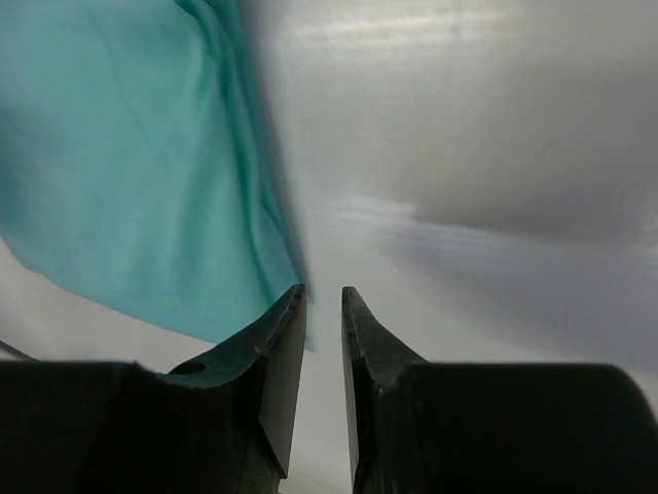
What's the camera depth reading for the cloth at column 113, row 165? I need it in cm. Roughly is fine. 24 cm
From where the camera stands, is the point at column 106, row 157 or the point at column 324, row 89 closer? the point at column 324, row 89
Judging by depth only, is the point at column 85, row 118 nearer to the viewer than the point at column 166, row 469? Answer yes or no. no
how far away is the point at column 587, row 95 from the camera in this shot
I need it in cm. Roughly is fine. 12 cm
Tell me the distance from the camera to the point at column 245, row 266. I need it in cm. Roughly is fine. 22 cm
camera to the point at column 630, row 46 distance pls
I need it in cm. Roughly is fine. 11 cm
